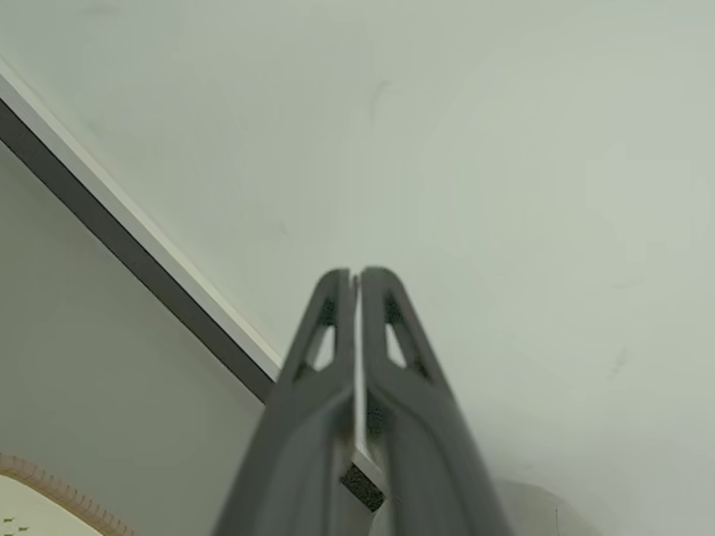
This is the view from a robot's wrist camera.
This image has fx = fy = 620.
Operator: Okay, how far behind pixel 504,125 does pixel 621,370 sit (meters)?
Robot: ~0.164 m
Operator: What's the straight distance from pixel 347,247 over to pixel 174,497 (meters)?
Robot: ~0.328 m
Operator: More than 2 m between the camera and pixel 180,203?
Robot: no
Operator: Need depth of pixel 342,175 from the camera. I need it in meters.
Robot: ~0.637 m
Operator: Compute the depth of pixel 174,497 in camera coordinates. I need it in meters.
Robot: ~0.670 m
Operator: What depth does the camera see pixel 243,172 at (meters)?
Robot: ~0.647 m
